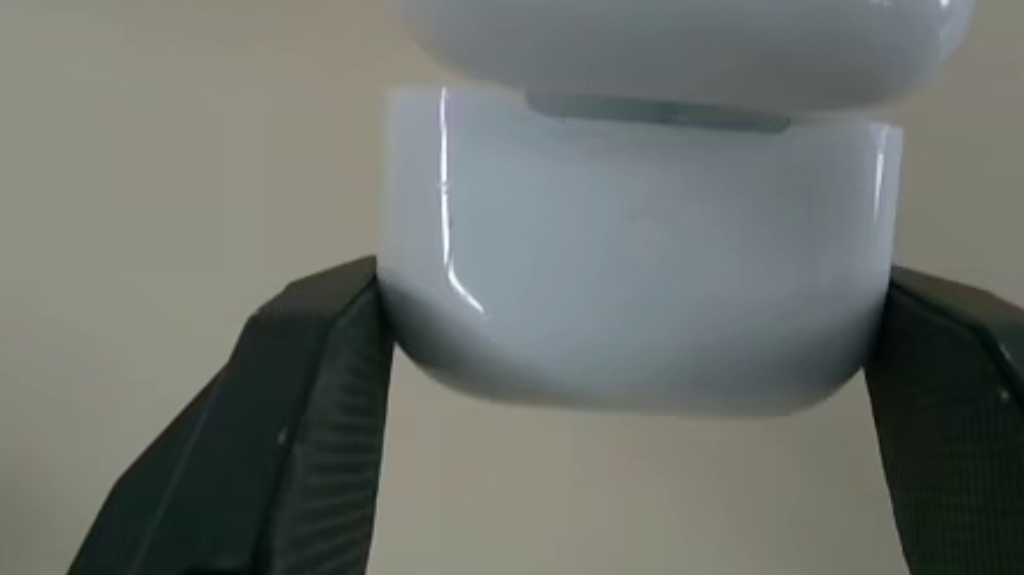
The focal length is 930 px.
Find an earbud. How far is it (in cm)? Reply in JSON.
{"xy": [646, 223], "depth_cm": 8.6}
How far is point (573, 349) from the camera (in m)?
0.086
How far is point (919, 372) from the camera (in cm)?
8.2
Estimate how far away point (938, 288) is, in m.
0.088
